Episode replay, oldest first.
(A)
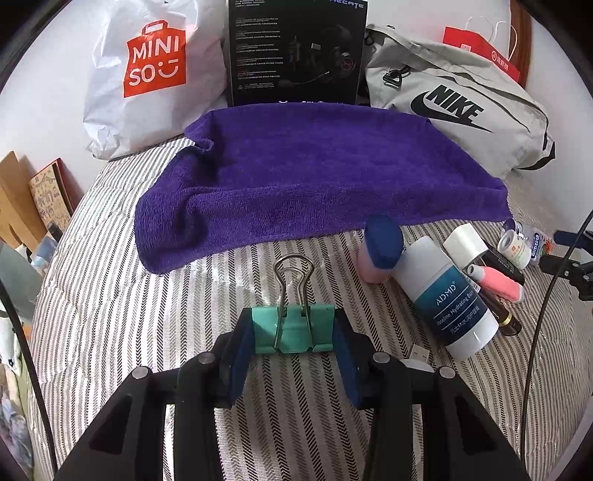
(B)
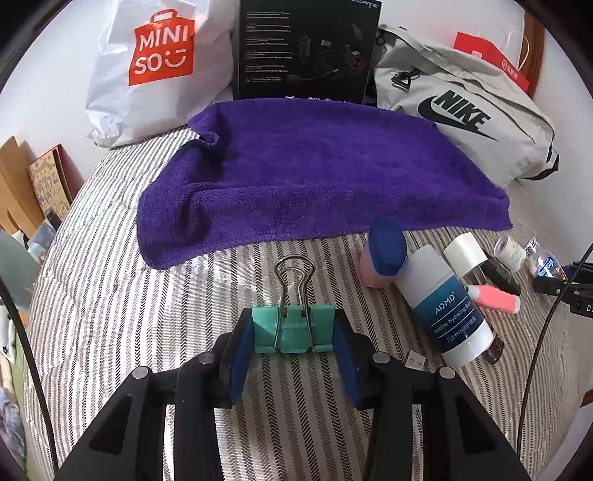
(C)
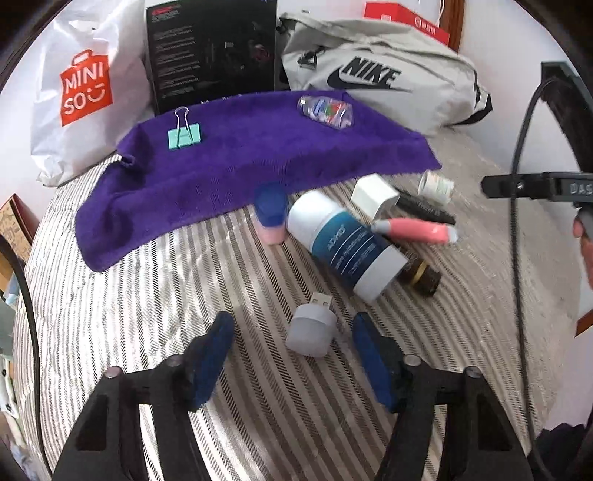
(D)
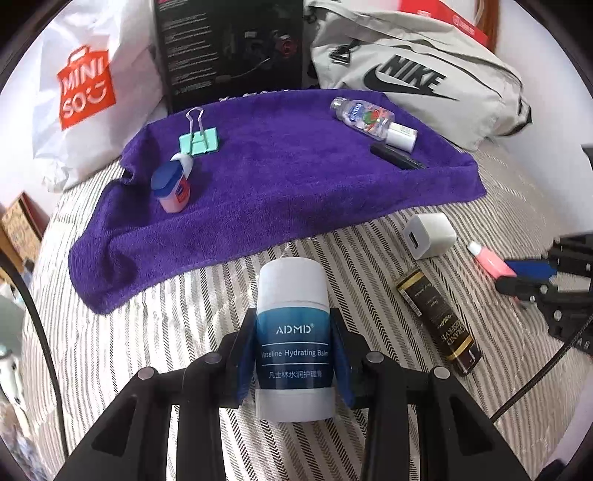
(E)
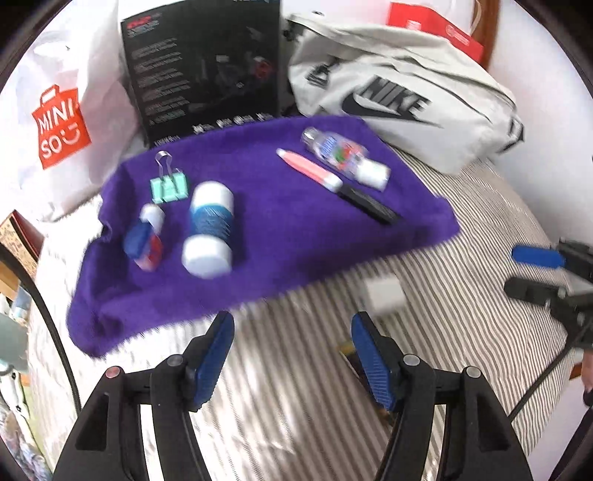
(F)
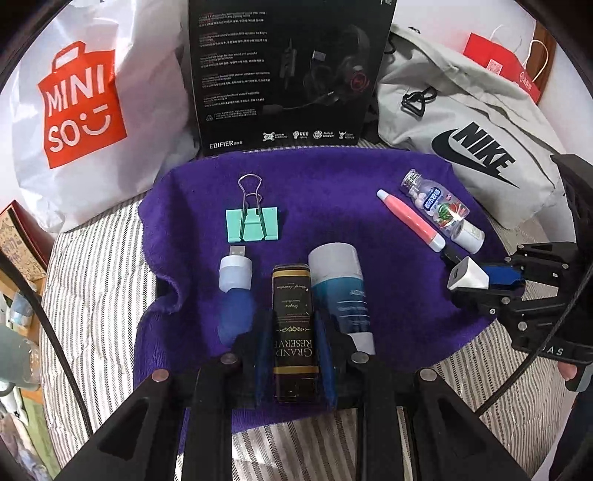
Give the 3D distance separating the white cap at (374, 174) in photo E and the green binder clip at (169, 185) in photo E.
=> Taking depth into account, the white cap at (374, 174) in photo E and the green binder clip at (169, 185) in photo E are 22cm apart.
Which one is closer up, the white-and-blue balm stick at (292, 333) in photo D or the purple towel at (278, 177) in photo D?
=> Between the white-and-blue balm stick at (292, 333) in photo D and the purple towel at (278, 177) in photo D, the one closer to the camera is the white-and-blue balm stick.
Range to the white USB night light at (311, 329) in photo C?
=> The z-distance from the camera to the white USB night light at (311, 329) in photo C is 11cm.
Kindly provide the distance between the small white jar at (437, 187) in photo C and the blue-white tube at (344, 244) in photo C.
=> Measured in 3D, the distance from the small white jar at (437, 187) in photo C to the blue-white tube at (344, 244) in photo C is 14cm.
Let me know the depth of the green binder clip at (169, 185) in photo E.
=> The green binder clip at (169, 185) in photo E has a depth from the camera of 21cm.
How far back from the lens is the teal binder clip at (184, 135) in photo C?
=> The distance between the lens and the teal binder clip at (184, 135) in photo C is 23cm.
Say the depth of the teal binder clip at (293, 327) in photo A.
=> Along the camera's viewing axis, the teal binder clip at (293, 327) in photo A is 11cm out.
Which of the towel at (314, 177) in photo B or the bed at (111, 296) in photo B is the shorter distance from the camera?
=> Between the towel at (314, 177) in photo B and the bed at (111, 296) in photo B, the one closer to the camera is the bed.
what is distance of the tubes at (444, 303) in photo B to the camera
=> From the lens, the tubes at (444, 303) in photo B is about 10cm away.
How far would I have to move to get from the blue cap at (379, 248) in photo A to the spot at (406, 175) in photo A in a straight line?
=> Taking depth into account, the blue cap at (379, 248) in photo A and the spot at (406, 175) in photo A are 15cm apart.
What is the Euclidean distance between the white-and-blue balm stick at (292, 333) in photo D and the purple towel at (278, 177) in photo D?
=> The straight-line distance between the white-and-blue balm stick at (292, 333) in photo D and the purple towel at (278, 177) in photo D is 14cm.
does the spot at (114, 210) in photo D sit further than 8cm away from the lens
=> Yep.
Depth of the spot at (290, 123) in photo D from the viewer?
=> The camera sees the spot at (290, 123) in photo D at a depth of 24cm.
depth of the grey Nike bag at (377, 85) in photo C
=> The depth of the grey Nike bag at (377, 85) in photo C is 27cm.
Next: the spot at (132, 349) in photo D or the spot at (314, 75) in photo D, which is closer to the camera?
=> Between the spot at (314, 75) in photo D and the spot at (132, 349) in photo D, the nearer to the camera turns out to be the spot at (132, 349) in photo D.
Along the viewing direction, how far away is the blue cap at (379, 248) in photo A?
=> The blue cap at (379, 248) in photo A is at a depth of 12cm.
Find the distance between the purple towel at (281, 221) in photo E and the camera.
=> The purple towel at (281, 221) in photo E is at a depth of 21cm.
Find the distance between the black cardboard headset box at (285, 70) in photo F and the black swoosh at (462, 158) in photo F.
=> The segment joining the black cardboard headset box at (285, 70) in photo F and the black swoosh at (462, 158) in photo F has a length of 24cm.
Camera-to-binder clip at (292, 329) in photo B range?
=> Seen from the camera, the binder clip at (292, 329) in photo B lies at a depth of 11cm.
